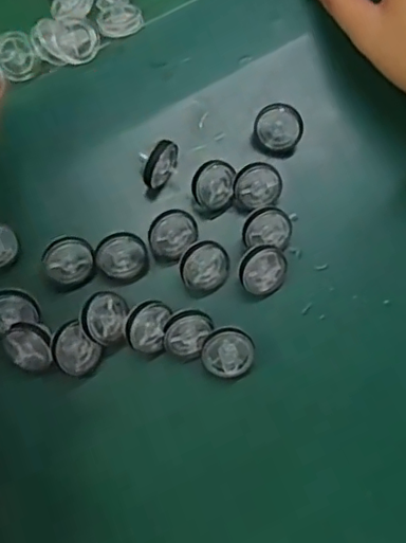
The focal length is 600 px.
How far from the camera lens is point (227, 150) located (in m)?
0.32

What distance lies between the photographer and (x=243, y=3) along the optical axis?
0.33m

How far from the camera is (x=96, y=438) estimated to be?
0.30 m

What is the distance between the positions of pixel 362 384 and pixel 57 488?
0.511 ft

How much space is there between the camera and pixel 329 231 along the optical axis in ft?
1.02

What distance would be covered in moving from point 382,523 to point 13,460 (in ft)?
0.58

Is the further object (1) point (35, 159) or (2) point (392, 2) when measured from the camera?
(1) point (35, 159)

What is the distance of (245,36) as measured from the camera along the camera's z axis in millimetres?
324

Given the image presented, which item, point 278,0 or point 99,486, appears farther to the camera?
point 278,0

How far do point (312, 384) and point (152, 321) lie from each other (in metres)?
0.09

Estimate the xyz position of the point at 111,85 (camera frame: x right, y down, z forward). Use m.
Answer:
(-0.050, -0.101, 0.319)

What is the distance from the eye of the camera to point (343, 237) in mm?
310

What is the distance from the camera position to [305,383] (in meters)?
0.31

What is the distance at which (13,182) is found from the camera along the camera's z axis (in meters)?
0.30

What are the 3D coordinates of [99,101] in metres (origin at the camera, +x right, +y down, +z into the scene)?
(-0.056, -0.092, 0.318)

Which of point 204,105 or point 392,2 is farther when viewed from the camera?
point 204,105

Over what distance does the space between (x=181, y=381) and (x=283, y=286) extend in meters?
0.07

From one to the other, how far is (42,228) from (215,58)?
0.430ft

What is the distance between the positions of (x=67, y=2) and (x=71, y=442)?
0.23 m

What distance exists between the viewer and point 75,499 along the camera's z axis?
0.951ft

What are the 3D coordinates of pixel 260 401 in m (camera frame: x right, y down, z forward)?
(0.029, 0.066, 0.307)
